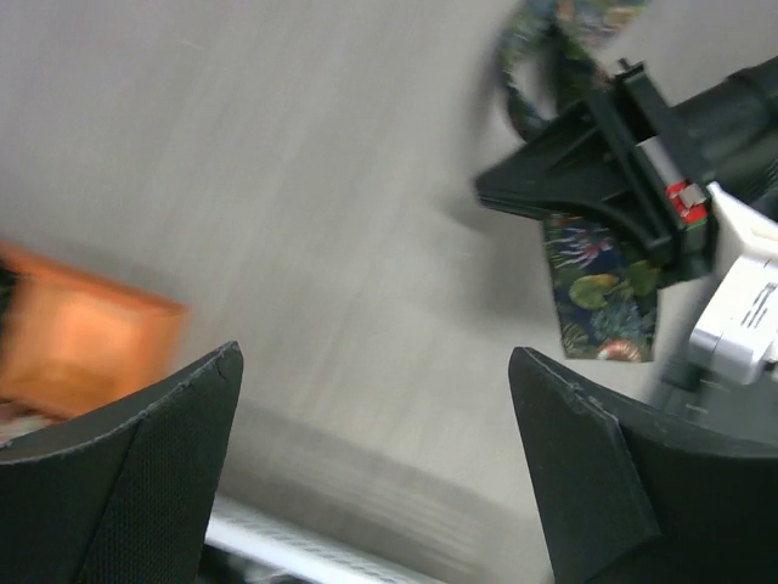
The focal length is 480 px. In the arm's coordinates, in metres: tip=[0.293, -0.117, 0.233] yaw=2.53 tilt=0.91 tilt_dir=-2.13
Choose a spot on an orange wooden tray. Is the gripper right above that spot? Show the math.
Orange wooden tray: at (88, 340)
Spot straight below the gripper: (401, 326)
Error right in the image: about -0.245 m
Error up in the image: about -0.012 m
Image right, in the arm's axes = (cos(yaw), sin(yaw)) = (cos(2.53), sin(2.53)) = (-0.819, 0.574)
Image up, in the arm's axes = (-sin(yaw), cos(yaw)) = (-0.574, -0.819)
Move = error right * image right + error up * image up = -0.245 * (-0.819, 0.574) + (-0.012) * (-0.574, -0.819) = (0.208, -0.131) m
Goal = tip + move = (0.293, -0.117) + (0.208, -0.131) = (0.501, -0.248) m
Distance to move = sqrt(0.208^2 + (-0.131)^2) = 0.246 m
Lined up (within 0.02 m)? 0.246 >= 0.02, so no
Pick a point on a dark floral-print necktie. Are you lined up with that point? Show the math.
Dark floral-print necktie: at (603, 279)
Spot straight below the gripper: (401, 326)
Error right in the image: about 0.101 m
Error up in the image: about 0.028 m
Image right, in the arm's axes = (cos(yaw), sin(yaw)) = (cos(2.53), sin(2.53)) = (-0.819, 0.574)
Image up, in the arm's axes = (-sin(yaw), cos(yaw)) = (-0.574, -0.819)
Move = error right * image right + error up * image up = 0.101 * (-0.819, 0.574) + 0.028 * (-0.574, -0.819) = (-0.099, 0.035) m
Goal = tip + move = (0.293, -0.117) + (-0.099, 0.035) = (0.194, -0.082) m
Distance to move = sqrt((-0.099)^2 + 0.035^2) = 0.105 m
Lined up (within 0.02 m)? 0.105 >= 0.02, so no
